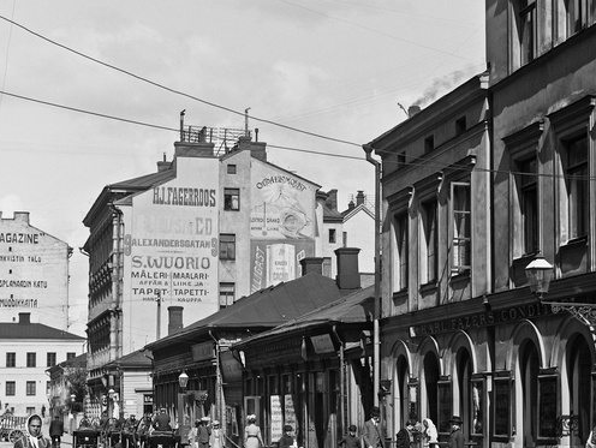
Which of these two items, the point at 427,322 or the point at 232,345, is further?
the point at 232,345

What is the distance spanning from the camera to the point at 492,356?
1178 inches

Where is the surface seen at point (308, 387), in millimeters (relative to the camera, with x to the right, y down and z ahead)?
(331, 5093, 44821)

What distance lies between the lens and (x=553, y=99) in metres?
27.4

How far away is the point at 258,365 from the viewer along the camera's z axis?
5187 cm

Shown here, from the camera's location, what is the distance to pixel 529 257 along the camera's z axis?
28.4 metres

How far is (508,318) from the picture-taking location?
28.9m

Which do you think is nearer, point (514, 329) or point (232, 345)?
point (514, 329)

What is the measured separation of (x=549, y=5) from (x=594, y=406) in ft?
26.2

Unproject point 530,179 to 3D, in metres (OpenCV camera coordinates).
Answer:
(4.72, -0.90, 28.76)

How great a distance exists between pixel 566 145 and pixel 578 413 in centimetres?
508

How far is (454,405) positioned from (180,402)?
36164mm

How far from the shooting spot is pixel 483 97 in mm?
30875

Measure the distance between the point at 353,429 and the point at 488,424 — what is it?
158 inches

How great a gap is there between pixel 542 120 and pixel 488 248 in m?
3.82

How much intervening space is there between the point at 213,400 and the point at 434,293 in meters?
27.9

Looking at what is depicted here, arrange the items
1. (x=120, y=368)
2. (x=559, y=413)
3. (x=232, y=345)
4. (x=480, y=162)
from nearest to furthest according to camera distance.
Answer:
(x=559, y=413) < (x=480, y=162) < (x=232, y=345) < (x=120, y=368)

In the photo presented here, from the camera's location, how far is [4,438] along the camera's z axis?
20574 mm

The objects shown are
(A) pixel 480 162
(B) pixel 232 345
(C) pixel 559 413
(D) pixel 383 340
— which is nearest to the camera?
(C) pixel 559 413

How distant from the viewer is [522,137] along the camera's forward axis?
94.3ft

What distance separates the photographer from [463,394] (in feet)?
105

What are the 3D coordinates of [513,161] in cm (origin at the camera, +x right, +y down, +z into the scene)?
(446, -129, 2930)

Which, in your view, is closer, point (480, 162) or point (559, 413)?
point (559, 413)
